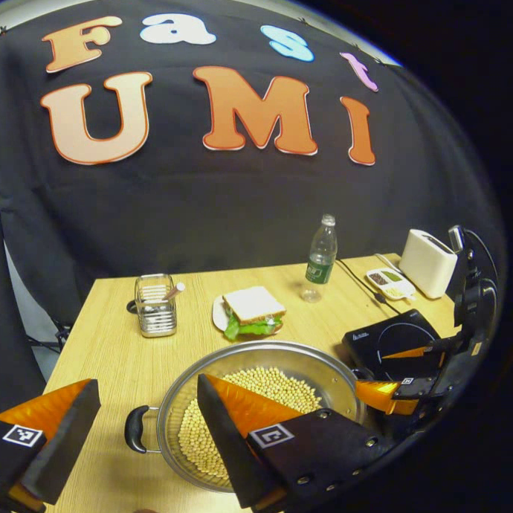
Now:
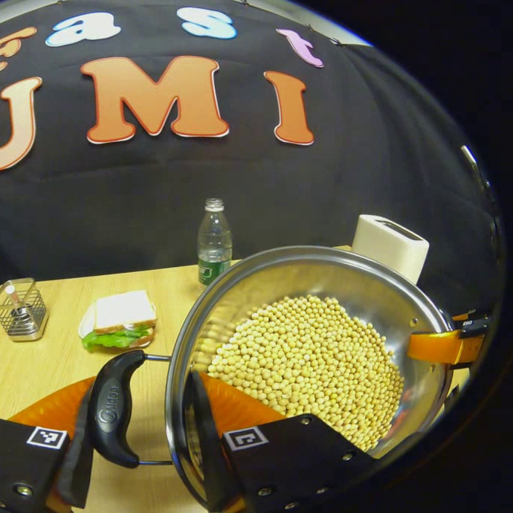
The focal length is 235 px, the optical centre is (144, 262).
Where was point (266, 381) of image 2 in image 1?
hidden
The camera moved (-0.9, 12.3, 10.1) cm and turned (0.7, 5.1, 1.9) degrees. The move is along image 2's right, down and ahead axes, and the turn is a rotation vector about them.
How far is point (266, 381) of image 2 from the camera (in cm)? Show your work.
Same point in image 1: hidden, so can't triangulate
Estimated depth ≈ 14.1 cm
